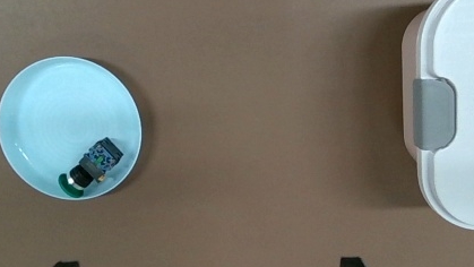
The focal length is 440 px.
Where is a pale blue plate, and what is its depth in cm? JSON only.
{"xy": [65, 103], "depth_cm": 56.4}
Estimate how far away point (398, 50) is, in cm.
53.6
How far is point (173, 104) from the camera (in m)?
0.56
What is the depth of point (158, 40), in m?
0.55
